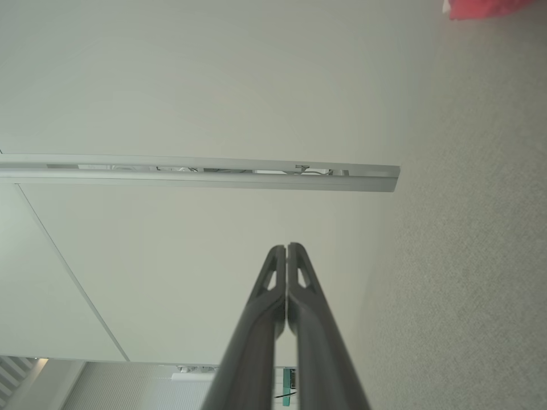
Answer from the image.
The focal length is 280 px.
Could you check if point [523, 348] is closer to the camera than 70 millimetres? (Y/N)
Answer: N
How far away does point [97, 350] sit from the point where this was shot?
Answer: Its depth is about 114 centimetres.
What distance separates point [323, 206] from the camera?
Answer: Its depth is about 73 centimetres.
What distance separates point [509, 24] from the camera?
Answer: It's about 18 centimetres away.
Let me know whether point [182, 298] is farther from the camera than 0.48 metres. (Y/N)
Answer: Y
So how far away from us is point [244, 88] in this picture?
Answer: I'd estimate 60 centimetres.
